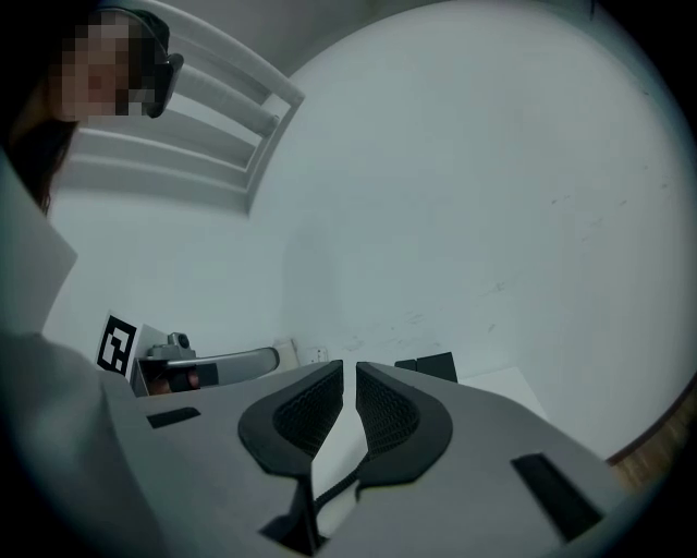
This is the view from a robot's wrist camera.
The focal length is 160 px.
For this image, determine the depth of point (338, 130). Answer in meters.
approx. 0.475 m

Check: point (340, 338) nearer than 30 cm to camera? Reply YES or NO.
NO

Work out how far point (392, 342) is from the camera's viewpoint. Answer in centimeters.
approx. 39.9 cm

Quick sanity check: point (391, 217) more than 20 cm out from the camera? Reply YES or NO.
YES

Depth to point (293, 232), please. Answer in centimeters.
approx. 57.2 cm

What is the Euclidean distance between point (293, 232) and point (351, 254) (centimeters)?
approx. 25.9 cm

